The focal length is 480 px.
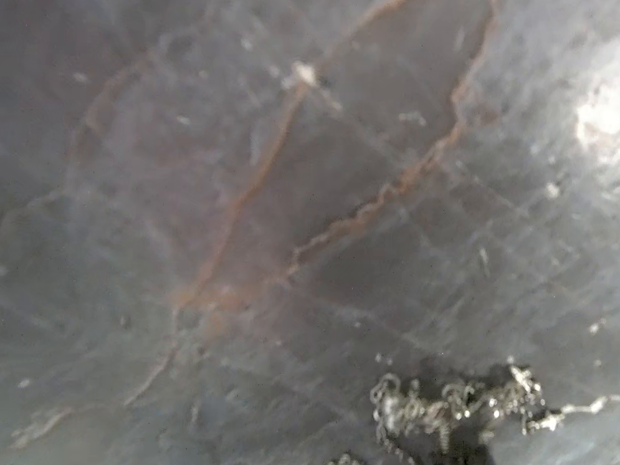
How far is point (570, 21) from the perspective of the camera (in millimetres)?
49

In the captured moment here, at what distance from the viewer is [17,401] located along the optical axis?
0.328 feet

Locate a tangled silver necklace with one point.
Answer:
(451, 408)

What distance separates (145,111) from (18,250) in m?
0.03

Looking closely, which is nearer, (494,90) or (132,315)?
(494,90)

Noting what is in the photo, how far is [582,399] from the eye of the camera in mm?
77

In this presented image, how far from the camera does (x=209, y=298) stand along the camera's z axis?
0.08 metres

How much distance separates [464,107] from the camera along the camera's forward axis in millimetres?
57

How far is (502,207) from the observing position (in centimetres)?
6.3

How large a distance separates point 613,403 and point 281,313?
0.06 meters

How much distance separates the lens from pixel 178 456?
0.334 feet

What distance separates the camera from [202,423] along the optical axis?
0.10 m

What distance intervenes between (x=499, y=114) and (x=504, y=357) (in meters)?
0.04

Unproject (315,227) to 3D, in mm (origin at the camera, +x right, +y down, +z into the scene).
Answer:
(2, -1, 71)

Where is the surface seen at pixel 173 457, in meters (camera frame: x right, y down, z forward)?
(-0.023, 0.039, 0.102)

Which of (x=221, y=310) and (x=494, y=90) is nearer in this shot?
(x=494, y=90)

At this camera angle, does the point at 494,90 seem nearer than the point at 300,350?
Yes

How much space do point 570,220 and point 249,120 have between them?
0.147 ft
